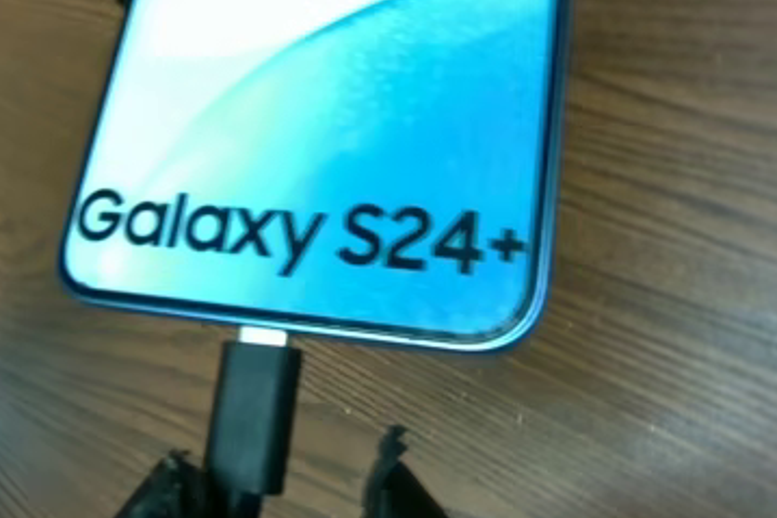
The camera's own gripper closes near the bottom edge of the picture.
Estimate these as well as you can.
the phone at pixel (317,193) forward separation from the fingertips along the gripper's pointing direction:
2.2 centimetres
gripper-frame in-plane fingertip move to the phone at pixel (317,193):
Right by 0.3 centimetres and up by 3.5 centimetres
